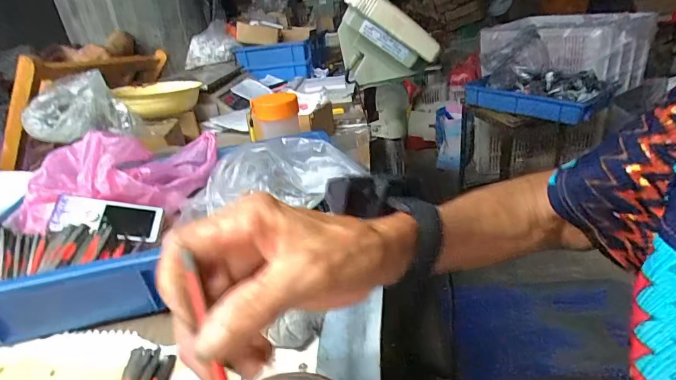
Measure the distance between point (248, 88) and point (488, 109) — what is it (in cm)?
81.2

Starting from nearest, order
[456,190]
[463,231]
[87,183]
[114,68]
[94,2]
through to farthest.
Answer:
[463,231] → [87,183] → [114,68] → [94,2] → [456,190]

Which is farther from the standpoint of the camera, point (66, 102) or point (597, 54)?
point (597, 54)

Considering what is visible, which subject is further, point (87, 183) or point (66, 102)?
point (66, 102)

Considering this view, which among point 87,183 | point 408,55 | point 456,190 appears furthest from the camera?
point 456,190

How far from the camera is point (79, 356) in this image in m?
0.362

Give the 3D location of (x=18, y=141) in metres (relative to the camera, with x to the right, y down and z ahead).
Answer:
(-0.687, -0.105, 0.848)

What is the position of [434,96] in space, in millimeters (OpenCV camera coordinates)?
(576, -560, 2357)

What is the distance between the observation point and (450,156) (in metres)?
1.963

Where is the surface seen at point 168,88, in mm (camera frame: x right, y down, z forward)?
(-406, -243, 943)

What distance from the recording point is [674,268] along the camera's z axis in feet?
0.643

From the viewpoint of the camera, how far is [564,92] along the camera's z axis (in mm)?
1228

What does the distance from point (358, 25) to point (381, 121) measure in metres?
0.212

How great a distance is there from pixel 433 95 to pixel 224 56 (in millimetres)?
1370

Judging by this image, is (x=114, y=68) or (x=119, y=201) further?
(x=114, y=68)

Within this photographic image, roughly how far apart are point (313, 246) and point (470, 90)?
54.44 inches

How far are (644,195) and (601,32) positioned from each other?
1.692 m

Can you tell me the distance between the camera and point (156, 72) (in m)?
1.238

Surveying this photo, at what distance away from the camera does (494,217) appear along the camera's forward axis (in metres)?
0.290

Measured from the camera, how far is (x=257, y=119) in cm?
62.8

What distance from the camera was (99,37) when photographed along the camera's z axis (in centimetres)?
126.1

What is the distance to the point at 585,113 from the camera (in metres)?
1.222
